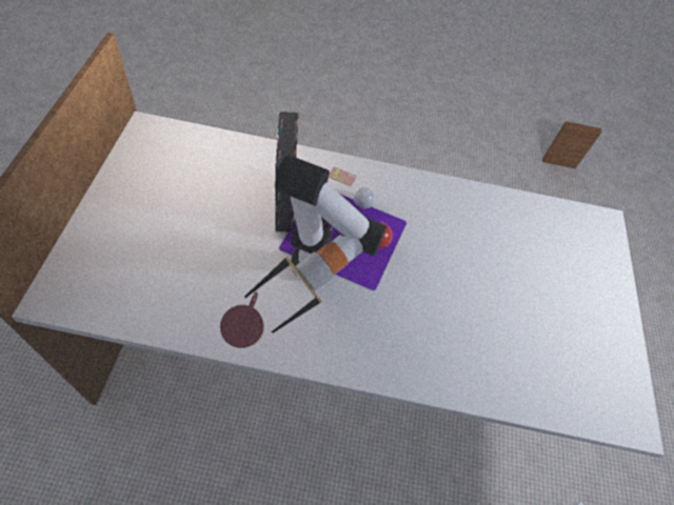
How far does the camera sit from the box seen at (282, 149), in m? A rough figure will do. Digits only.
Answer: 1.3
Can you tell if the ball seen at (364, 198) is closer to the camera than the point at (305, 181)? (Y/N)
Answer: N
I'm trying to tell which is farther from the camera, the card seen at (342, 176) or the mug seen at (242, 325).
Answer: card
